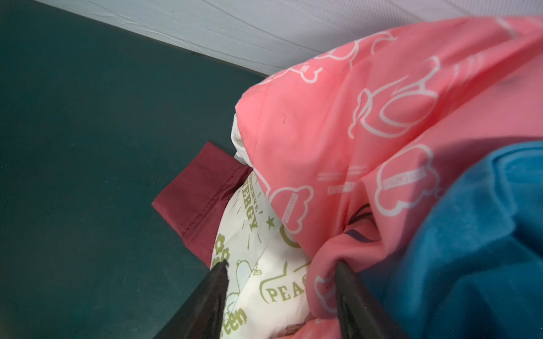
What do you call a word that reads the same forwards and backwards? A palindrome
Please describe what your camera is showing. Several pieces of fabric lie in a loose pile on a dark green surface, including a coral pink one with white outline drawings, a blue one and a cream one with a green and yellow pattern. A small dark red piece sits flat beside the pile. Two dark gripper fingers reach in from the bottom edge, and a pale ridged surface runs along the top.
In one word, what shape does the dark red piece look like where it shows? Rectangular
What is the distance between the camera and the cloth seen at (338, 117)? 13.0 centimetres.
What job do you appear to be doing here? Sorting or handling cloths
